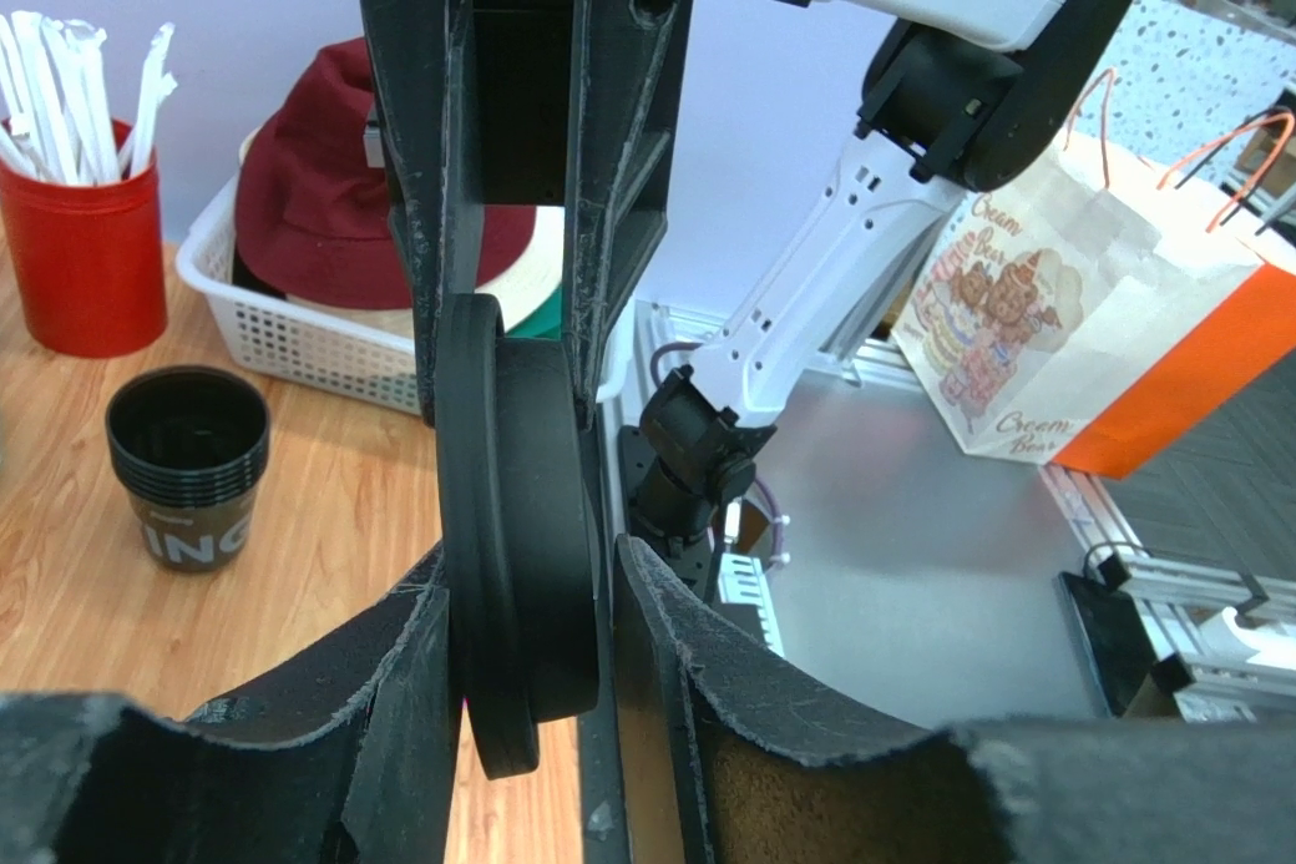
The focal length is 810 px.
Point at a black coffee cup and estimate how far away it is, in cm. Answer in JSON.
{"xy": [187, 413], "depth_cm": 50.4}
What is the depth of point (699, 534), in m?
0.657
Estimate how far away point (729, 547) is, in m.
0.685
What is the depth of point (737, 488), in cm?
58.9
